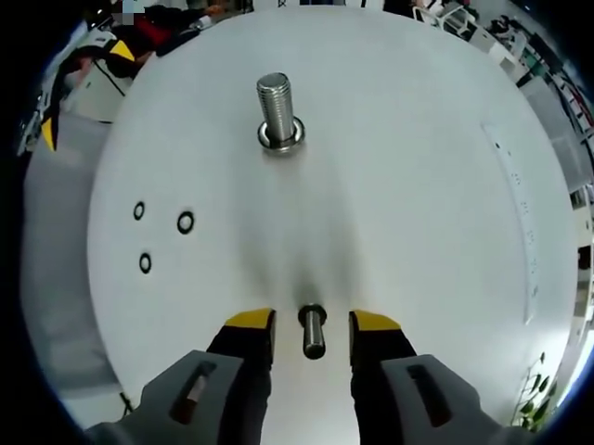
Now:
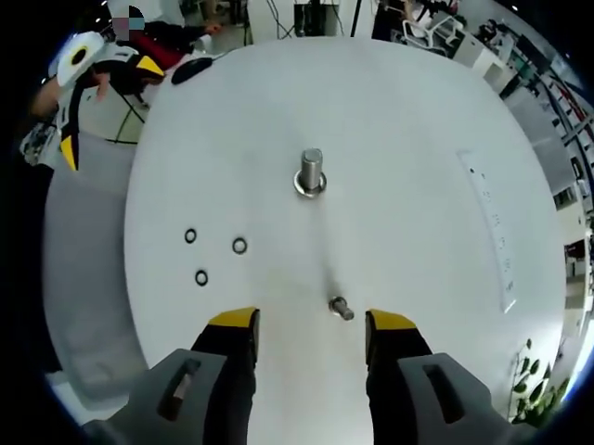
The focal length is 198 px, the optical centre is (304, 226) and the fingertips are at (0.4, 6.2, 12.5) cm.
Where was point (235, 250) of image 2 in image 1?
[180, 227]
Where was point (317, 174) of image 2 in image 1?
[288, 117]
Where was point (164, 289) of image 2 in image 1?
[114, 276]
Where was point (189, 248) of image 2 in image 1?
[137, 227]
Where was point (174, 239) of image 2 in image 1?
[125, 216]
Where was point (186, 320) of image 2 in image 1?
[132, 314]
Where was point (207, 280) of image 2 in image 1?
[150, 266]
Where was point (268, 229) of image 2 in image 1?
[223, 199]
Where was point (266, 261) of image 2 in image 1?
[218, 242]
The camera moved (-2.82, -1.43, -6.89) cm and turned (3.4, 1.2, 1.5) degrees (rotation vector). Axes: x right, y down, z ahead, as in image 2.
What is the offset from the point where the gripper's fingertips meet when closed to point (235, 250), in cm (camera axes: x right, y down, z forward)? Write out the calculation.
Match in image 1: (180, 227)
Lens distortion: too large to triangulate
Estimated depth ≈ 20.8 cm
Right of the camera ≈ -7.6 cm
Down from the camera ≈ 2.6 cm
Offset = (right, down, depth) - fingertips = (-7.6, 2.6, 20.8) - (0.4, 6.2, 12.5) = (-8.0, -3.6, 8.3) cm
Would the fingertips close on that exact spot? no
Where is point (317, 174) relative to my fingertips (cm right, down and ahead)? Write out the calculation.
Match in image 1: (288, 117)
Lens distortion: too large to triangulate
Estimated depth ≈ 18.3 cm
Right of the camera = (x - centre x) * depth / focal length = (317 - 304) * 18.3 / 198 = 1.2 cm
Down from the camera = (y - centre y) * depth / focal length = (174 - 226) * 18.3 / 198 = -4.8 cm
Offset = (right, down, depth) - fingertips = (1.2, -4.8, 18.3) - (0.4, 6.2, 12.5) = (0.8, -11.0, 5.8) cm
Would the fingertips close on that exact spot? no
